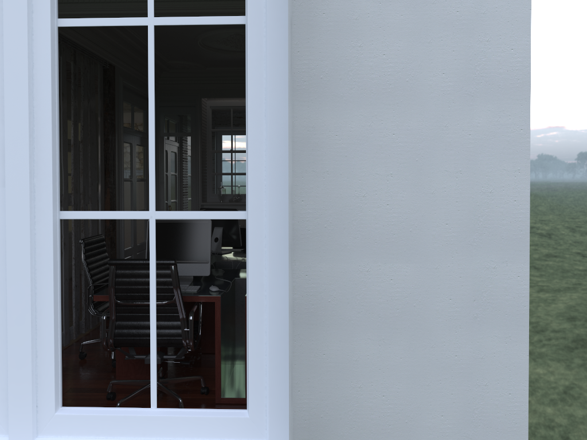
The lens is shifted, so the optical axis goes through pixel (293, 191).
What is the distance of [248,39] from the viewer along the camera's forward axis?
1.40 m

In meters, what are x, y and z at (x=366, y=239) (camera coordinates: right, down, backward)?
(0.22, 0.14, -1.52)

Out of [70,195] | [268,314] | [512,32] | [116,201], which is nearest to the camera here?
[268,314]

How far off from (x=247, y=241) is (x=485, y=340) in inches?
30.2

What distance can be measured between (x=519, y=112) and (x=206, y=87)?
5.92 m

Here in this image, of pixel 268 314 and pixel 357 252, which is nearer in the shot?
pixel 268 314

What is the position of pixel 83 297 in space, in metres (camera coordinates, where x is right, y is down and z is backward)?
(-2.06, 1.03, -4.97)

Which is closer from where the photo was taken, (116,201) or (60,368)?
(60,368)

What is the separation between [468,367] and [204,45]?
4814 millimetres

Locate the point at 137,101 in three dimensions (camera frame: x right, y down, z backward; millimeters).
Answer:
(-1984, -1143, -6446)

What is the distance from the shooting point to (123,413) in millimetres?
1437

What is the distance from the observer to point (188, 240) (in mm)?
3779

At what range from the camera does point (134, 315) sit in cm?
325

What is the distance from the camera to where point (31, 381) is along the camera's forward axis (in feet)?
4.67

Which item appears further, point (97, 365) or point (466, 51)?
point (97, 365)

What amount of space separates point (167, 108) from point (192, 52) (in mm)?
1388

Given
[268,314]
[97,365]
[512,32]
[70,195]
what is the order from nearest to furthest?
[268,314] → [512,32] → [97,365] → [70,195]

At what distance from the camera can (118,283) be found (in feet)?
10.4

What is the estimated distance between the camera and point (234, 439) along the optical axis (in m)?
1.42

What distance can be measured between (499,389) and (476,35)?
1053mm

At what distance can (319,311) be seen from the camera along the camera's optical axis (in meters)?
1.53

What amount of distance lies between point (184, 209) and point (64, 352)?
4.31m

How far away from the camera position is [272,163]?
1.39m
